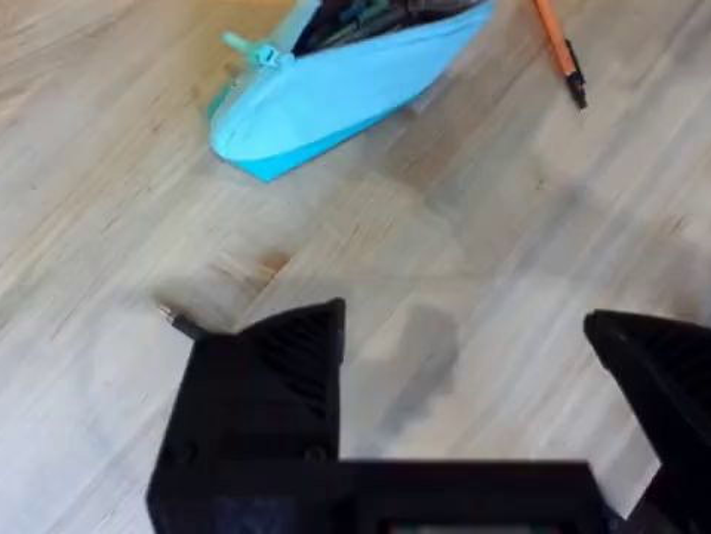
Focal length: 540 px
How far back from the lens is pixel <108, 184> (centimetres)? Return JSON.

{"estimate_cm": 40.8}

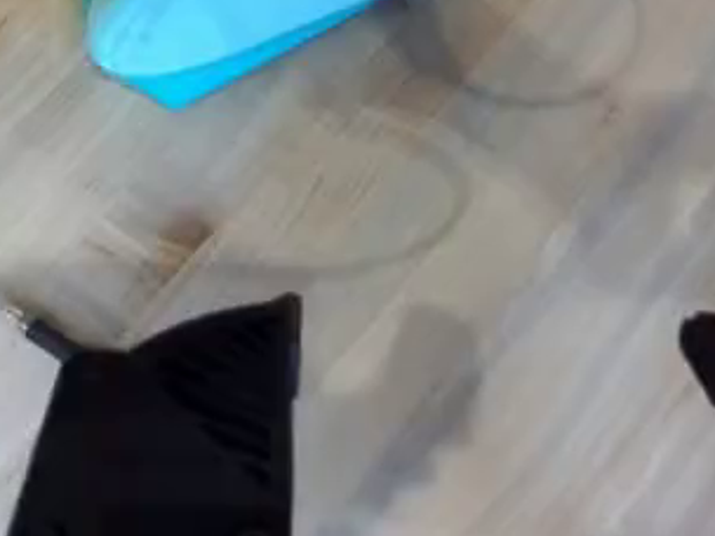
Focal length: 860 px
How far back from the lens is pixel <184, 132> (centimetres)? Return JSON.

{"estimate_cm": 42.6}

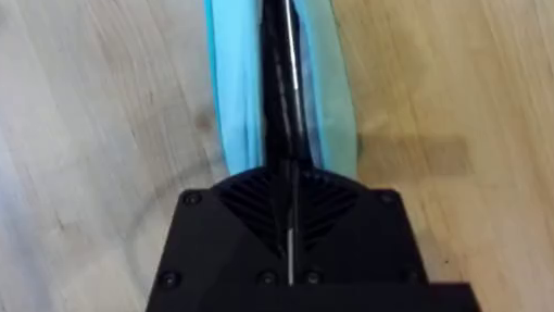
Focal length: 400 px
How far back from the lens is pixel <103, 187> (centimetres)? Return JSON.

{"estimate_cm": 29.9}

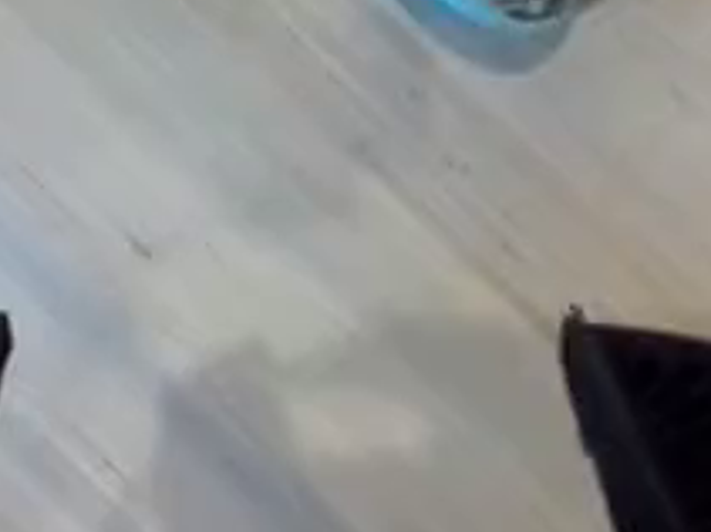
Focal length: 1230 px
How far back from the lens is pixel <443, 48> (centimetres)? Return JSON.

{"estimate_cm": 43.0}

